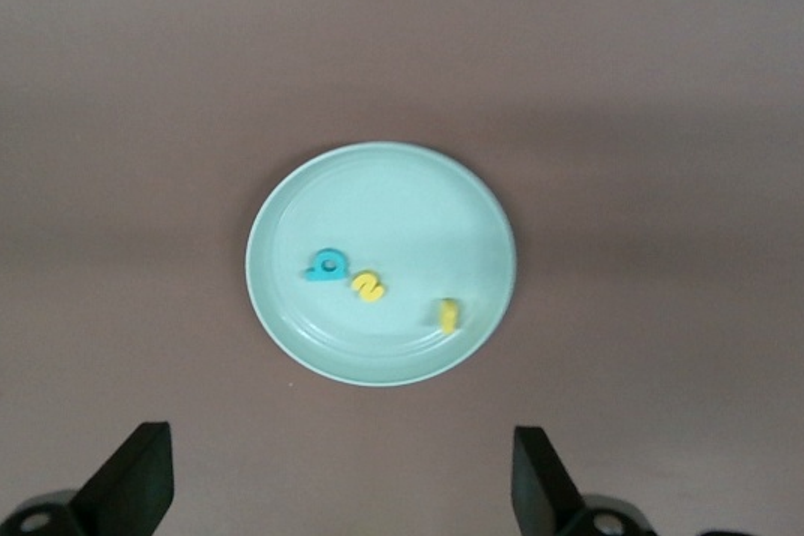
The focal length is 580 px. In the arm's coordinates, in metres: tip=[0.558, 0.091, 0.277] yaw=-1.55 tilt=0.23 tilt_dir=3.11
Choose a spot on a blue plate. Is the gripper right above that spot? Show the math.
Blue plate: at (393, 210)
Spot straight below the gripper: (370, 180)
Error right in the image ≈ 0.016 m
Error up in the image ≈ -0.024 m
Image right, in the arm's axes = (cos(yaw), sin(yaw)) = (cos(-1.55), sin(-1.55)) = (0.021, -1.000)
Image up, in the arm's axes = (-sin(yaw), cos(yaw)) = (1.000, 0.021)
Move = error right × image right + error up × image up = 0.016 × (0.021, -1.000) + (-0.024) × (1.000, 0.021) = (-0.024, -0.017) m
New position = tip + move = (0.558, 0.091) + (-0.024, -0.017) = (0.534, 0.074) m
Length of the move = √((-0.024)² + (-0.017)²) = 0.029 m
Lined up (within 0.02 m)? 0.029 ≥ 0.02, so no
